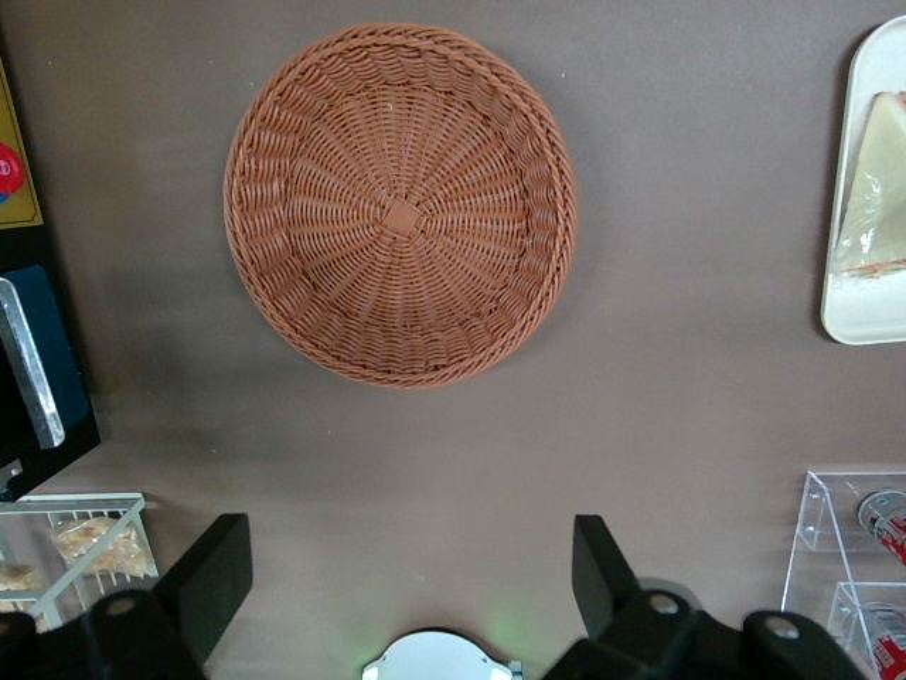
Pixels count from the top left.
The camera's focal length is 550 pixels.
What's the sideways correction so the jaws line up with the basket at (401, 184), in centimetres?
left by 3.4 centimetres

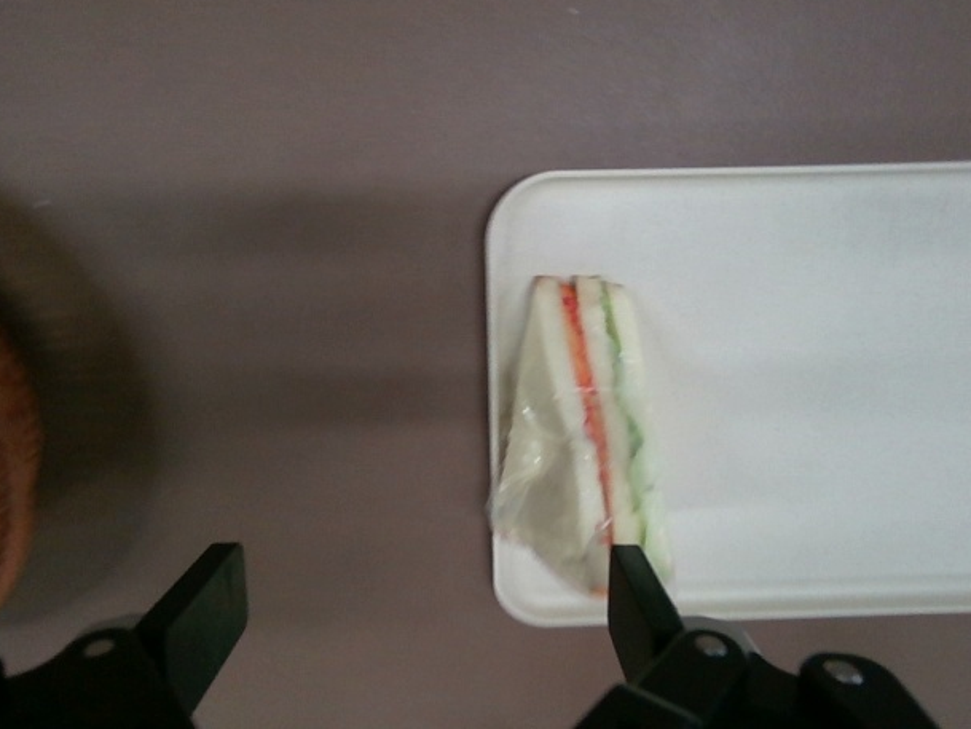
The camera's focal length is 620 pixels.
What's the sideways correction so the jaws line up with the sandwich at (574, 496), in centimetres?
right by 5.5 centimetres

